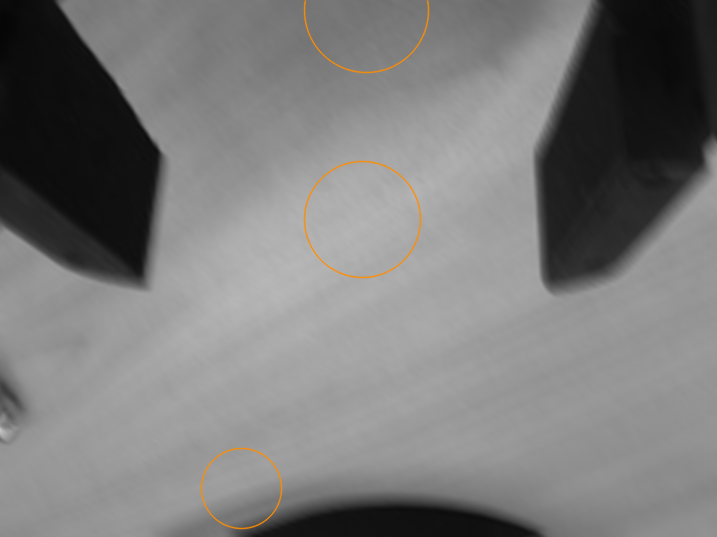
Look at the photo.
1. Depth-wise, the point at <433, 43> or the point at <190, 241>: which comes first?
the point at <433, 43>
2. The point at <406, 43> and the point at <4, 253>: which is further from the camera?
the point at <4, 253>
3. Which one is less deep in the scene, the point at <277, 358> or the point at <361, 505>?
the point at <277, 358>
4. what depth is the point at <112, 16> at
about 0.124 m
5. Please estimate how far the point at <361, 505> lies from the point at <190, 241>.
about 0.109 m
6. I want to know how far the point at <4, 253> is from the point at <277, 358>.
about 0.070 m
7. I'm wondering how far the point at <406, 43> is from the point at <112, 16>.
about 0.054 m
